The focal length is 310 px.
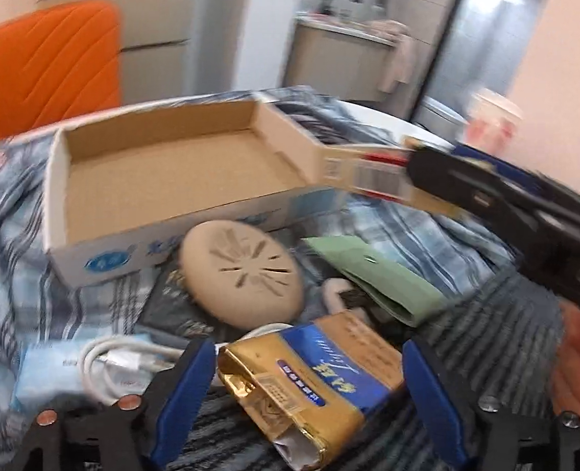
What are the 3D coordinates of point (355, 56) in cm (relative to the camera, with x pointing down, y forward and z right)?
(-96.5, 146.3, 33.4)

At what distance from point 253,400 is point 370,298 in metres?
0.101

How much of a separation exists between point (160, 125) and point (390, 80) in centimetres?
176.0

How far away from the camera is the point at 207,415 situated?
0.115 meters

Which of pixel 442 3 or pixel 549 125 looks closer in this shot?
pixel 549 125

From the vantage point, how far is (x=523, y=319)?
0.616 feet

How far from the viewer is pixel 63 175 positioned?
243mm

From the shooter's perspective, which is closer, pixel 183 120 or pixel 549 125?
pixel 183 120

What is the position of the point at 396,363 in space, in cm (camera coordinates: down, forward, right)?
(6.6, 14.6, 5.5)

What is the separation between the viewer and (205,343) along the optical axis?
0.100 m

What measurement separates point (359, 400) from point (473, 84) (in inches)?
141.50

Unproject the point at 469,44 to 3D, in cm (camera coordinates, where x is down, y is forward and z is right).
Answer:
(-203.4, 240.5, 181.1)

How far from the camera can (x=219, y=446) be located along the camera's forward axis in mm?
105

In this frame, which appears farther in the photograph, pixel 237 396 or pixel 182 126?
pixel 182 126

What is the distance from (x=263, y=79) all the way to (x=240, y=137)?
1095 mm

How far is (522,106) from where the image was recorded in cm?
42.2

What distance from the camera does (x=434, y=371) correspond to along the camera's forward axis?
82 millimetres

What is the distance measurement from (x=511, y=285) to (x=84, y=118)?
565mm

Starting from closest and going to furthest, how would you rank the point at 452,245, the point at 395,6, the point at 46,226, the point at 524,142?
the point at 46,226
the point at 452,245
the point at 524,142
the point at 395,6

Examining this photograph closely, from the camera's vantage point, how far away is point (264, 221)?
0.799ft

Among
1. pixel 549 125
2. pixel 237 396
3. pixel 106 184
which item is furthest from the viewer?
pixel 549 125

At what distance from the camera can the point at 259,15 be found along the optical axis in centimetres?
104.7
